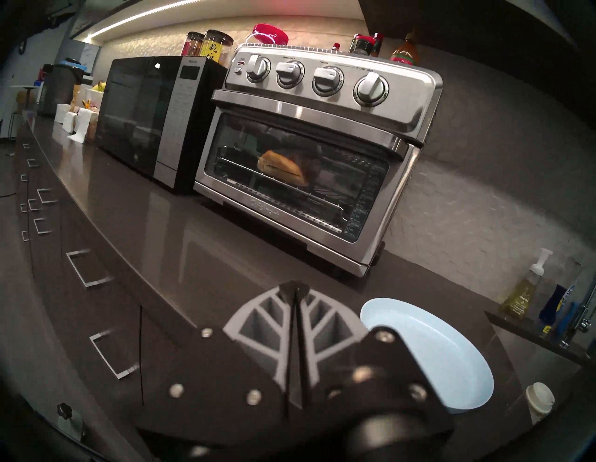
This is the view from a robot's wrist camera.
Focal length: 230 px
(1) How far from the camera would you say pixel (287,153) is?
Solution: 38.1 centimeters or so.
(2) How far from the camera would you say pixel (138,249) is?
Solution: 27.0 centimeters or so.
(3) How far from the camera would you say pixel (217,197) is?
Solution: 45.4 centimeters or so.
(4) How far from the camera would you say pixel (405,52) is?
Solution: 43.9 centimeters or so.
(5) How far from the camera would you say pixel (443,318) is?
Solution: 36.6 centimeters or so.
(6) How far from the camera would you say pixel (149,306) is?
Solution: 22.9 centimeters or so.
